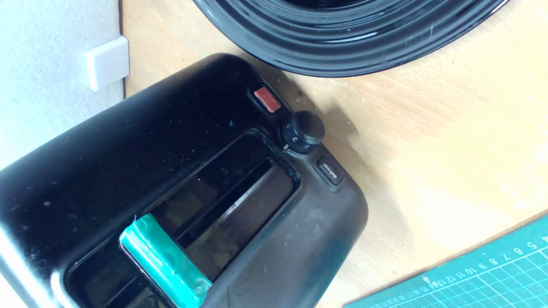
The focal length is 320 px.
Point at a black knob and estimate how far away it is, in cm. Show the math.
Pixel: (303, 131)
Edges: (290, 148), (316, 115)
Apparent size = √((316 − 290)² + (148 − 115)²) = 42 px
True size ≈ 3.8 cm
Depth = focal length × true size ÷ apparent size = 320 × 3.8 ÷ 42 = 29.0 cm
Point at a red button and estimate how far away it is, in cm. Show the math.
Pixel: (263, 94)
Edges: (258, 89), (277, 110)
Apparent size = √((277 − 258)² + (110 − 89)²) = 28 px
True size ≈ 2.6 cm
Depth = focal length × true size ÷ apparent size = 320 × 2.6 ÷ 28 = 29.7 cm
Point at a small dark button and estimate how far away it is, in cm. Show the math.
Pixel: (330, 168)
Edges: (320, 157), (341, 180)
Apparent size = √((341 − 320)² + (180 − 157)²) = 31 px
True size ≈ 2.9 cm
Depth = focal length × true size ÷ apparent size = 320 × 2.9 ÷ 31 = 29.9 cm
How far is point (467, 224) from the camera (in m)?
0.284
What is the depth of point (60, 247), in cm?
16.8
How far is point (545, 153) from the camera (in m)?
0.215
